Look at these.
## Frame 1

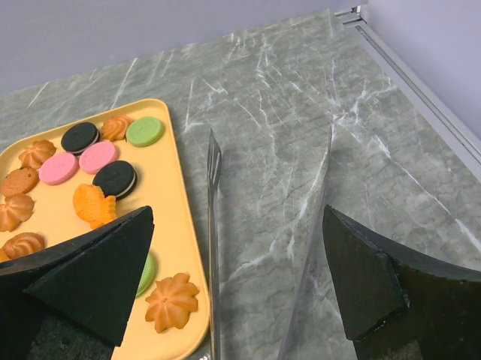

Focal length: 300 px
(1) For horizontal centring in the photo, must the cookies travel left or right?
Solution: Right.
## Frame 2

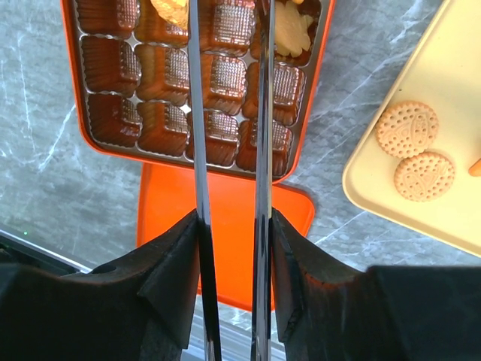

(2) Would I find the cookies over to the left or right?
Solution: Right.
